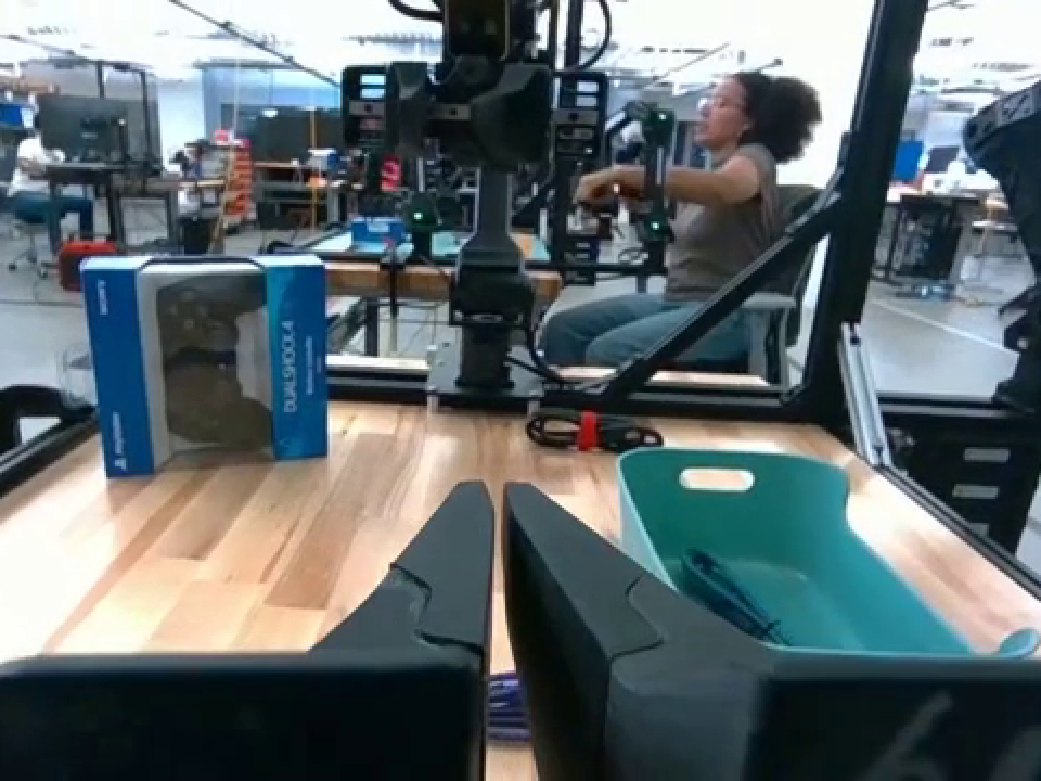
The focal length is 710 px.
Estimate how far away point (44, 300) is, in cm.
426.0
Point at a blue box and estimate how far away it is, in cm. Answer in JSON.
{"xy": [207, 324], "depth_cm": 55.7}
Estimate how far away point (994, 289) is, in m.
4.749
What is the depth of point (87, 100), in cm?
452.8
